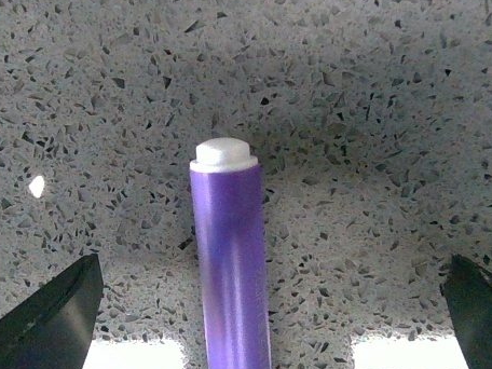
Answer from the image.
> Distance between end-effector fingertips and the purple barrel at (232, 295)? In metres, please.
0.010 metres.
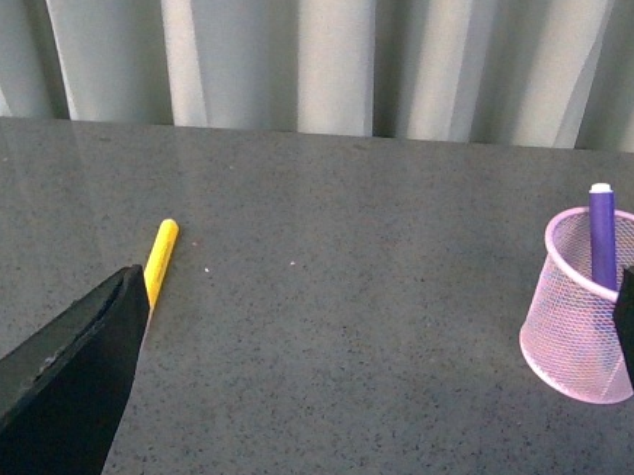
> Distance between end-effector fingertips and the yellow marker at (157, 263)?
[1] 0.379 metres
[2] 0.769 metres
[1] 0.379 metres
